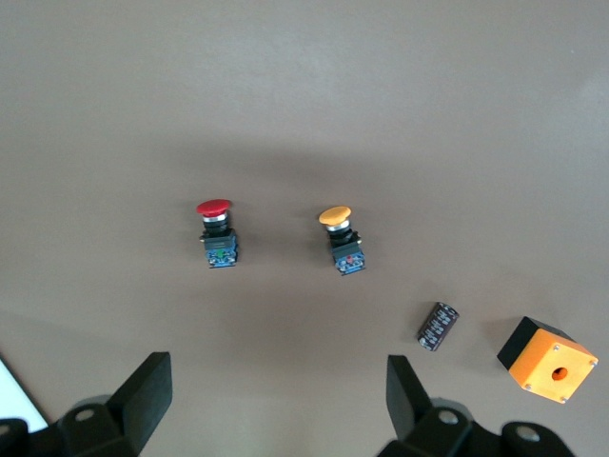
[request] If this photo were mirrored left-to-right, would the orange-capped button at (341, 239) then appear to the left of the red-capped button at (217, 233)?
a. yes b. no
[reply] a. yes
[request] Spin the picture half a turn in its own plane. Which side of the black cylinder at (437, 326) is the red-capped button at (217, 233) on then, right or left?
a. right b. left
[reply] a. right
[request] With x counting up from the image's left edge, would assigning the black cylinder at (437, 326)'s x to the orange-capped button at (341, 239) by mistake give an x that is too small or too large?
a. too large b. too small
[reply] a. too large
